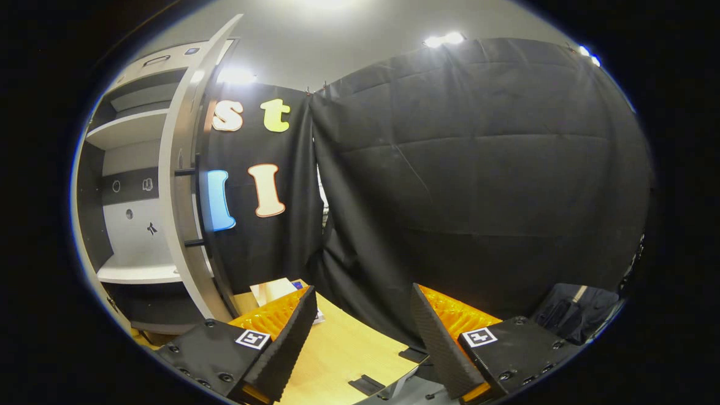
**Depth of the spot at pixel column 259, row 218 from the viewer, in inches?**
34.7 inches

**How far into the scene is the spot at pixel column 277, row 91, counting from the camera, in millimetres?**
999 millimetres

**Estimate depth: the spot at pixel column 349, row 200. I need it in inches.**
38.3 inches

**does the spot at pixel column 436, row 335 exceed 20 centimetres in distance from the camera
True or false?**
False

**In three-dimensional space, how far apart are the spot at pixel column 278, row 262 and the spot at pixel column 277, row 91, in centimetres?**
120.4 centimetres

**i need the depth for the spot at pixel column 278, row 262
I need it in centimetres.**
94.2 centimetres

